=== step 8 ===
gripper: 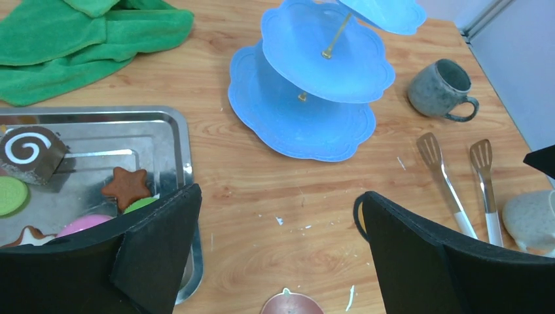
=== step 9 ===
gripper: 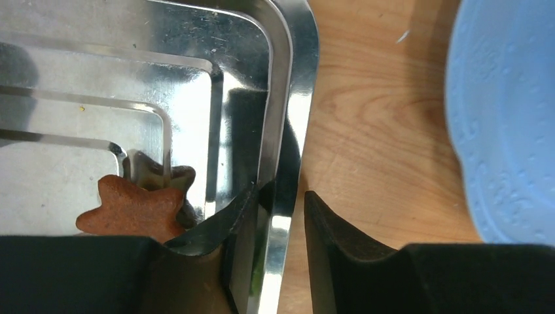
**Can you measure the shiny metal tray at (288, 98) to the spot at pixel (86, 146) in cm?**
9.8 cm

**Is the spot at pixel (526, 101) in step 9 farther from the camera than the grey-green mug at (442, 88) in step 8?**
no

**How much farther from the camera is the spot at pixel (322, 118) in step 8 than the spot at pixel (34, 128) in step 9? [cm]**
35.4 cm

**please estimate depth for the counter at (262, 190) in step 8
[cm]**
39.9 cm

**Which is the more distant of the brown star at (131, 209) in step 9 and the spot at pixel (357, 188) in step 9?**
the spot at pixel (357, 188) in step 9

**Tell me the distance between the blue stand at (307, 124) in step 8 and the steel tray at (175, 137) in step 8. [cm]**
20.7 cm

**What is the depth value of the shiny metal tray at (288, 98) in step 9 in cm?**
12.4 cm

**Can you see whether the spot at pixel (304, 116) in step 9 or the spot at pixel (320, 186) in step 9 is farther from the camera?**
the spot at pixel (320, 186) in step 9

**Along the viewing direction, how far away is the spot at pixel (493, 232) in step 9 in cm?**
14.3 cm

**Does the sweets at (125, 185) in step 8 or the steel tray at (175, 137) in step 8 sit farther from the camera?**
the steel tray

